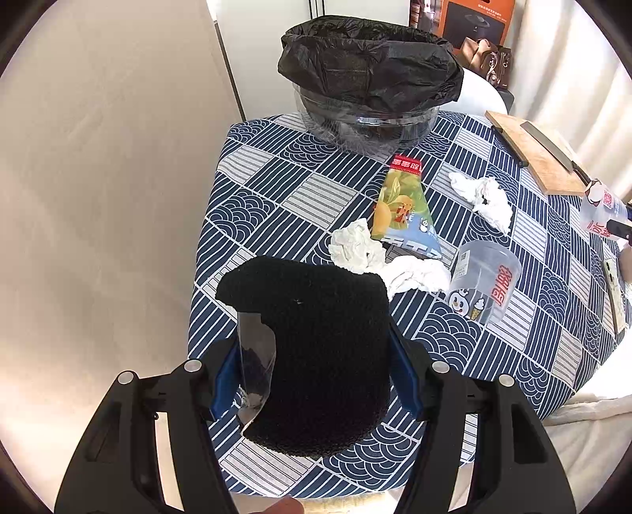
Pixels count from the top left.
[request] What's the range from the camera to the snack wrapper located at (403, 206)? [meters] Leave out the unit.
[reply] 0.256
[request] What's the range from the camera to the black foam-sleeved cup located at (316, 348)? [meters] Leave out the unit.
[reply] 0.082
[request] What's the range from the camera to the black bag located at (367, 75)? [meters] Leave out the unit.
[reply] 0.201
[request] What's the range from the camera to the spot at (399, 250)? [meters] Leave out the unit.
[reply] 0.251
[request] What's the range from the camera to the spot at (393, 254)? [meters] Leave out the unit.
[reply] 0.259
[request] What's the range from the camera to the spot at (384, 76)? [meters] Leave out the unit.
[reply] 0.196
